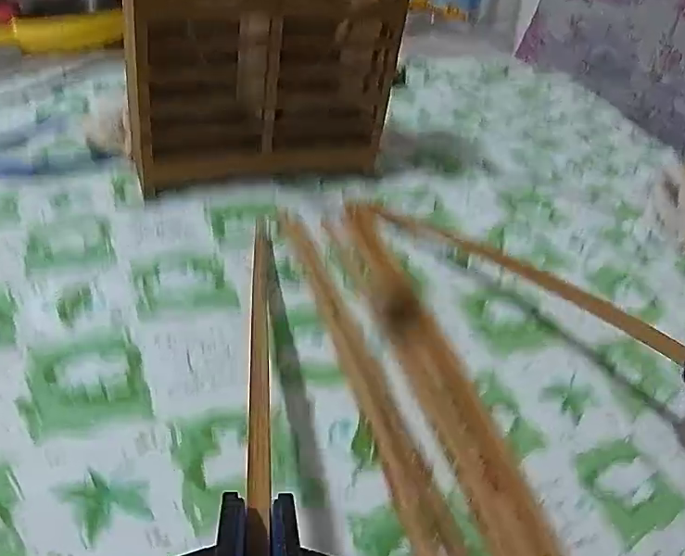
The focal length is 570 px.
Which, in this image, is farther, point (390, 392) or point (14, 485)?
point (390, 392)

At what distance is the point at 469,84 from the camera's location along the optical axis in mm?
559

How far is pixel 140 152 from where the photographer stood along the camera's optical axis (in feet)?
0.92

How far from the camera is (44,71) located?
47.1 cm

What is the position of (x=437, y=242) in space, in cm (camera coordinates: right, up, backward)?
(5.0, 2.0, -30.2)

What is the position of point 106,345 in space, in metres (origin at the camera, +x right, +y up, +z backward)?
(-0.090, -0.024, -0.204)

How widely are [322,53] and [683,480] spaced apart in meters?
0.27

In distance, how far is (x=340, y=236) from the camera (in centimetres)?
29.1

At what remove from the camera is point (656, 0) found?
0.59m

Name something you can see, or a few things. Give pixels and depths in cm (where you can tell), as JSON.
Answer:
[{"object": "wooden chopstick", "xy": [259, 368]}, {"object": "brown slatted utensil holder", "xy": [266, 53], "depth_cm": 27.7}, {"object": "blue cord", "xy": [34, 155]}]

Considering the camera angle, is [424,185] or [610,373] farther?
[424,185]

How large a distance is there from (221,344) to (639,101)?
69.9cm

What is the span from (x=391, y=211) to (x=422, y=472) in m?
0.17

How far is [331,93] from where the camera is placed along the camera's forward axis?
1.010 ft

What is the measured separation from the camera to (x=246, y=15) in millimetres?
257

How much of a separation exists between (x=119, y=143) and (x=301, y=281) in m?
0.16

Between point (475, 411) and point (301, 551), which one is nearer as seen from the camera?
point (301, 551)

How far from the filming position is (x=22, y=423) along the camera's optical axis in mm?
168
